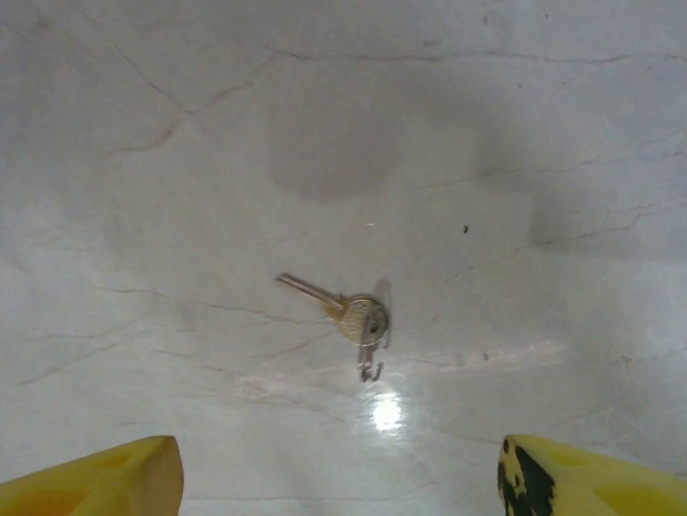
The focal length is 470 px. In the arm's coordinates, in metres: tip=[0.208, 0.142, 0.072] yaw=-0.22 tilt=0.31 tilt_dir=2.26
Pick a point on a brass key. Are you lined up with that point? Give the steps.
Brass key: pixel (349, 312)
Where the gripper would land: (386, 341)
Gap right in the picture ≈ -0.012 m
Gap up in the picture ≈ 0.010 m
Picture right, in the arm's axes = (cos(yaw), sin(yaw)) = (cos(-0.22), sin(-0.22)) = (0.976, -0.218)
Picture up, in the arm's axes = (-sin(yaw), cos(yaw)) = (0.218, 0.976)
Move = gap right * picture right + gap up * picture up = -0.012 * (0.976, -0.218) + 0.010 * (0.218, 0.976) = (-0.010, 0.012) m
Goal = tip + move = (0.208, 0.142) + (-0.010, 0.012) = (0.198, 0.154) m
Length of the move = sqrt((-0.010)^2 + 0.012^2) = 0.016 m
Lined up (within 0.02 m)? 0.016 < 0.02, so yes
